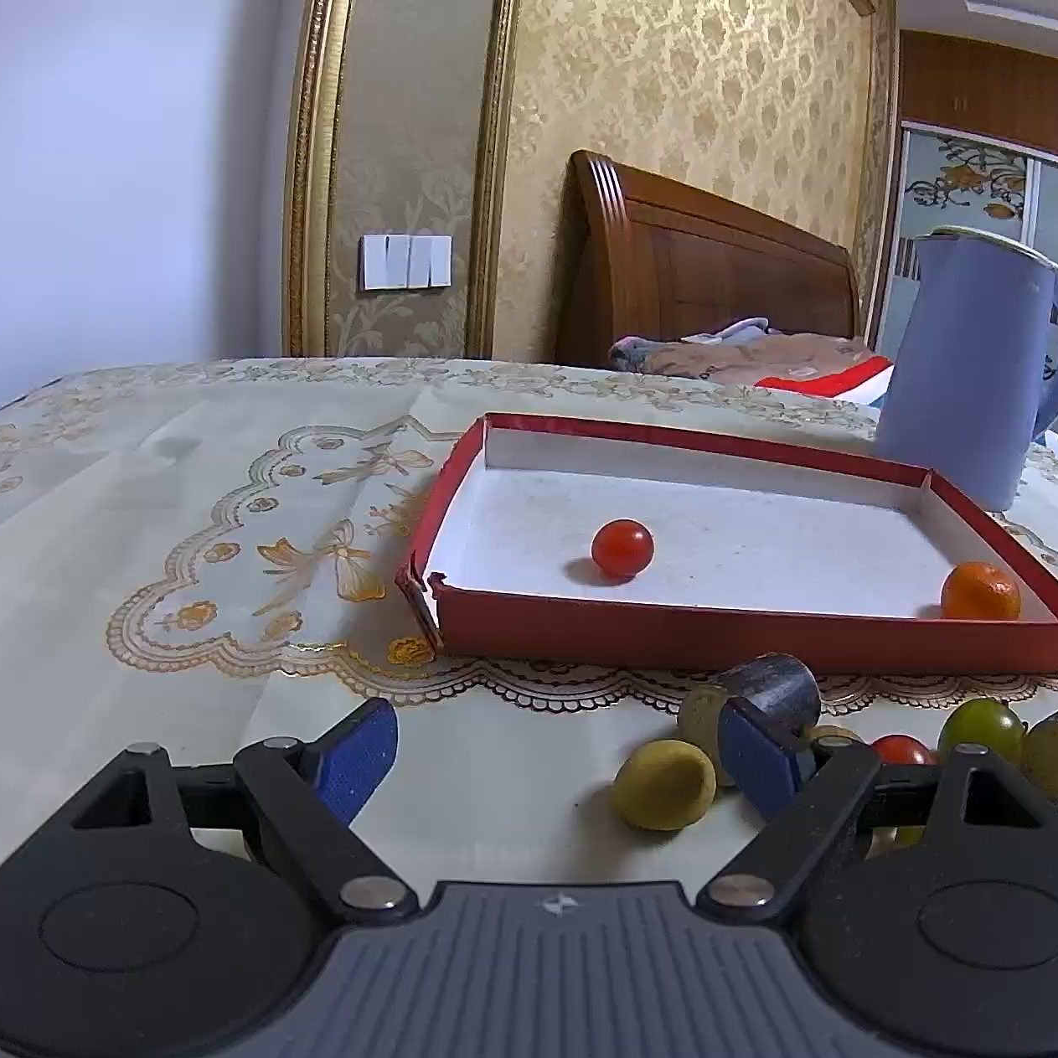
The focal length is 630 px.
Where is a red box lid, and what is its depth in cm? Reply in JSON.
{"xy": [732, 645], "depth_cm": 21.8}
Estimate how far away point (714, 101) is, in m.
1.373
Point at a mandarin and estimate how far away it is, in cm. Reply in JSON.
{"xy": [979, 590], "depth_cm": 25.3}
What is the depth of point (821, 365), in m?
1.456
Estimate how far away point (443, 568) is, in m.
0.258
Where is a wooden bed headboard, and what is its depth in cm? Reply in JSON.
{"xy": [699, 260], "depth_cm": 142.2}
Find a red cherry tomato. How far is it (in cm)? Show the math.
Location: (622, 548)
Edge pixels: (597, 567), (649, 529)
Size in the image = √((649 − 597)² + (567 − 529)²) = 64 px
Real size ≈ 2.9 cm
Depth = focal length × real size / size in the image = 630 × 2.9 / 64 = 28.5 cm
